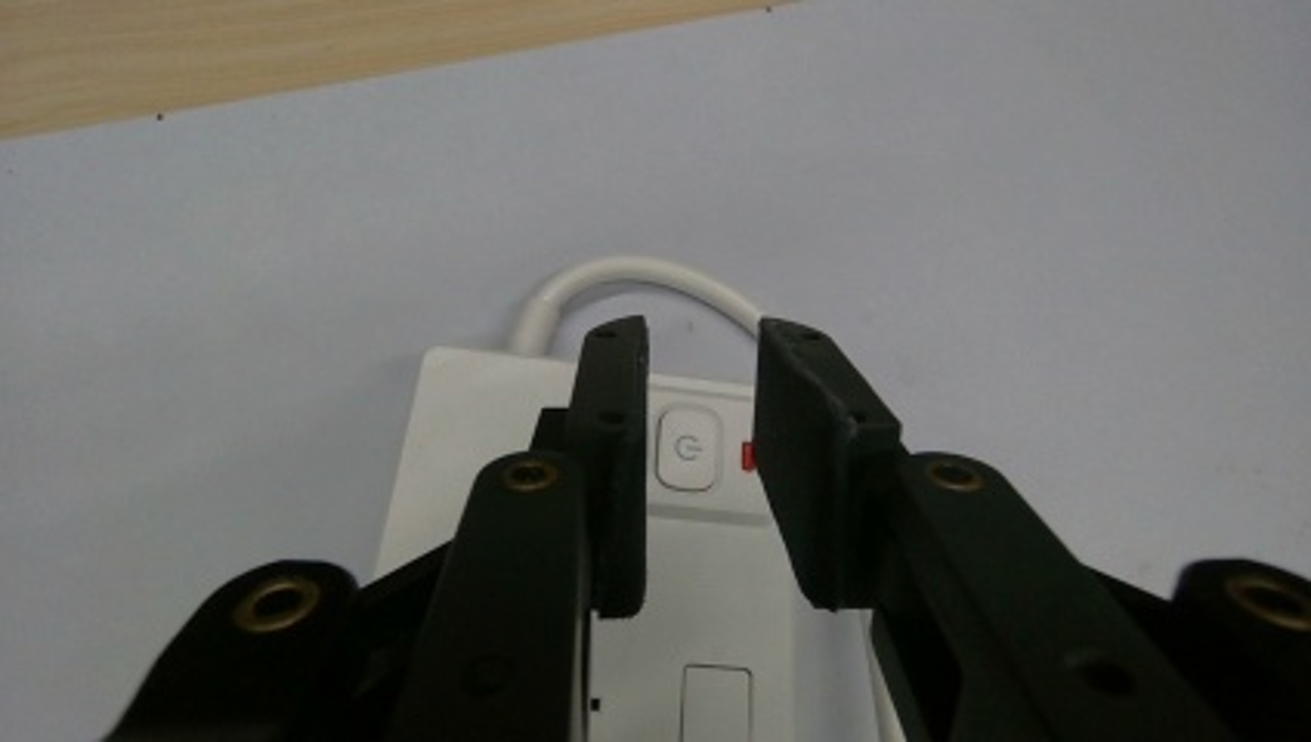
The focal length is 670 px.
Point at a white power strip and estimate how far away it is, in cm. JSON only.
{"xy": [694, 663], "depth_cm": 13.6}
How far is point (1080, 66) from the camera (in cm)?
26.9
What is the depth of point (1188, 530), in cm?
19.4
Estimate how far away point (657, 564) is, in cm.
14.2
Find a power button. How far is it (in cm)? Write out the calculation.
Position in the image: (691, 425)
Endpoints: (687, 406), (687, 490)
Size in pixels = 490 - 406 = 84 px
Real size ≈ 1.9 cm
Depth = focal length · real size / size in pixels = 670 · 1.9 / 84 = 15.2 cm
